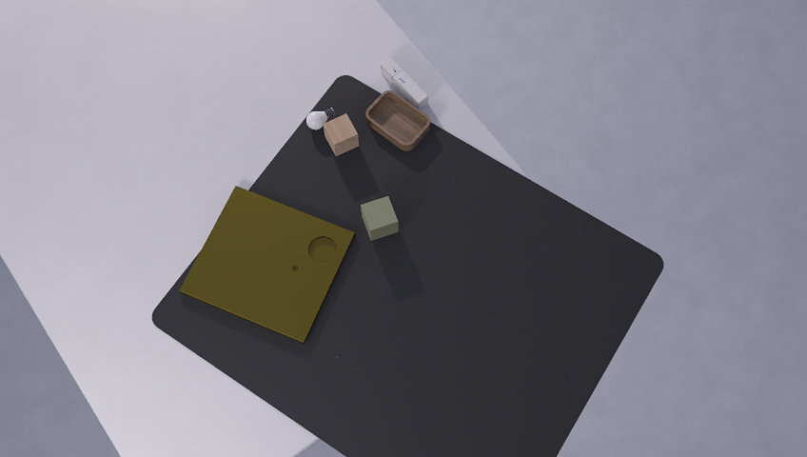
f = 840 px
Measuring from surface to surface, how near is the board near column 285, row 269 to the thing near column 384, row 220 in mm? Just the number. 16
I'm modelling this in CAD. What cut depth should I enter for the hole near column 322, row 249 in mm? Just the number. 5
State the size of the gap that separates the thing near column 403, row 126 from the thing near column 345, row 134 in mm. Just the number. 24
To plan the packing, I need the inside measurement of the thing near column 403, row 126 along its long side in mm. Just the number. 71
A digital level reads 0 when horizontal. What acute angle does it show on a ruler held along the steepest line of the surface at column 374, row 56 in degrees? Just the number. 0
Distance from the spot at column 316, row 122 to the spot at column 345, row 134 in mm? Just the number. 48
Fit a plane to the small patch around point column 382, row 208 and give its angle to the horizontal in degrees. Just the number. 0
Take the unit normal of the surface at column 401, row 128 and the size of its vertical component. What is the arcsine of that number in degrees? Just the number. 90
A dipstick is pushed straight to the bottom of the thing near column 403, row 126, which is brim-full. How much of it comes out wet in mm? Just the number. 13
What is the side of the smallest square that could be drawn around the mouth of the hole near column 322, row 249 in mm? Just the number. 35
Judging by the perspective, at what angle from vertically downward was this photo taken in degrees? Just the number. 21
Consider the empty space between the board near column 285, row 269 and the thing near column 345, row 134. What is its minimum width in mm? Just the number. 90
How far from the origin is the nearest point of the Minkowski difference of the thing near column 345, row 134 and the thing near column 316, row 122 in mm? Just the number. 8
